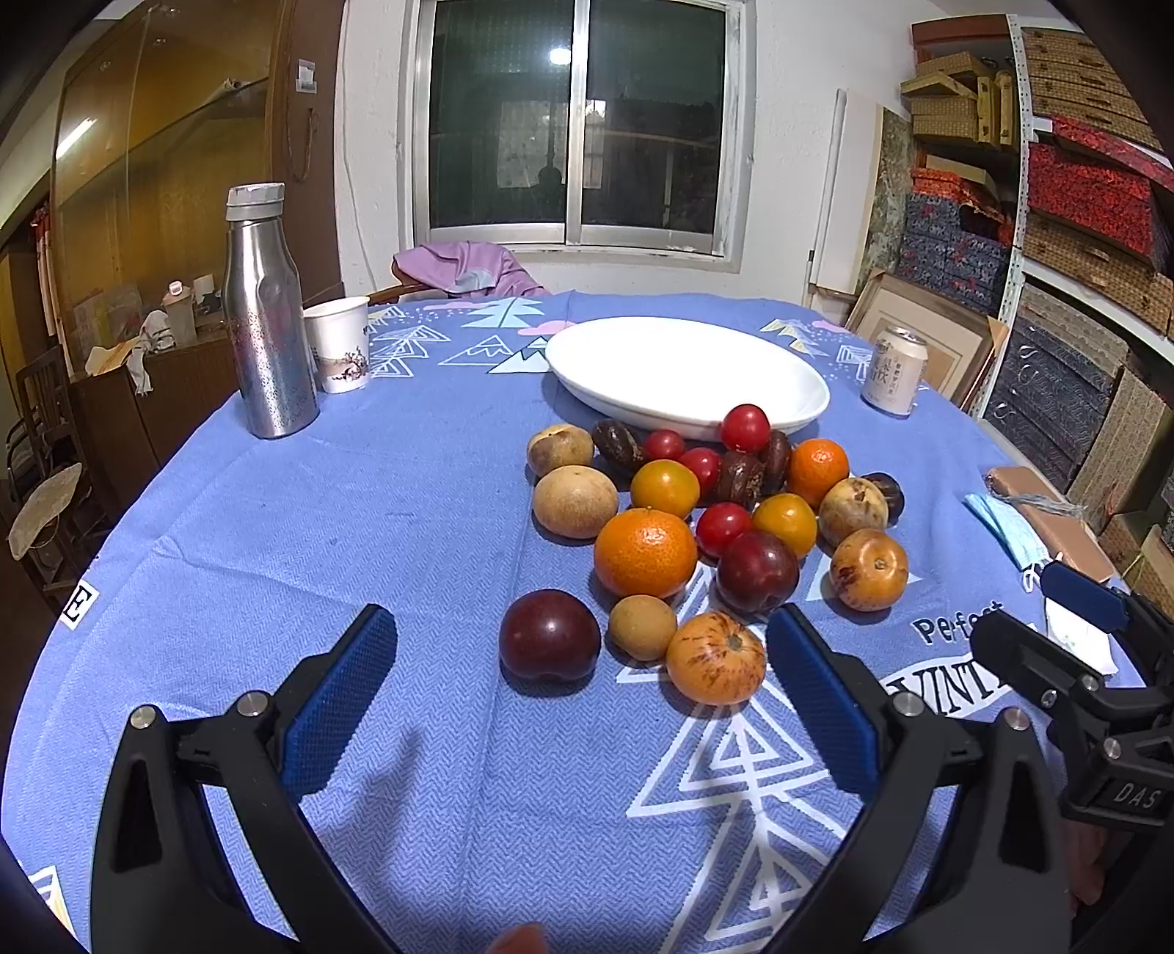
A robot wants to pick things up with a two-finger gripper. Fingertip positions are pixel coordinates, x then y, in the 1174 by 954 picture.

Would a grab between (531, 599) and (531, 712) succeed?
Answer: Yes

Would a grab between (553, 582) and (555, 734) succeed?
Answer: Yes

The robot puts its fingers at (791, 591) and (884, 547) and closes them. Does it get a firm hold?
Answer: No

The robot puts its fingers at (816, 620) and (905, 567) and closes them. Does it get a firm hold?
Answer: Yes

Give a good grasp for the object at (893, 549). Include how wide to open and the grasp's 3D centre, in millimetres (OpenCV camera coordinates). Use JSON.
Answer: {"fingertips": [[812, 568], [905, 597]], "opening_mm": 62, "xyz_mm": [152, 54, 206]}

